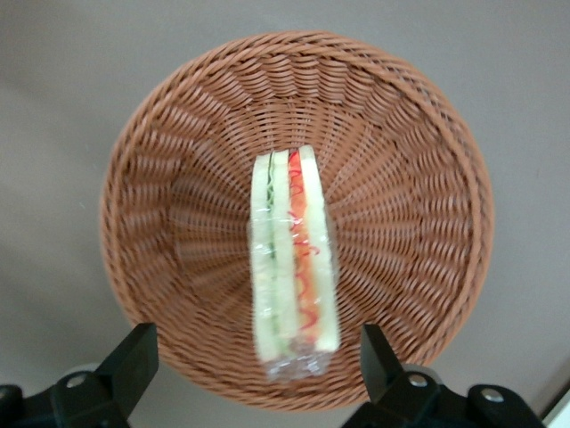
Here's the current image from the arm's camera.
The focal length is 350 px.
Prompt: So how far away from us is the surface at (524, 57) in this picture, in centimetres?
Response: 27.5 cm, roughly.

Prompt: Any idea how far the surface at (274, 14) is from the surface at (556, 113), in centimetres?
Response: The distance is about 24.4 cm.

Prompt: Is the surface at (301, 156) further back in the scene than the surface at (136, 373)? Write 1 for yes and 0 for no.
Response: 1

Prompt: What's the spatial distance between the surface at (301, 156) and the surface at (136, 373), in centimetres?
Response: I get 17.3 cm.

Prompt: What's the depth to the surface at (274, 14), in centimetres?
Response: Its depth is about 27.5 cm.

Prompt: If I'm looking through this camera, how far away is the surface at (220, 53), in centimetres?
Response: About 23.0 cm.

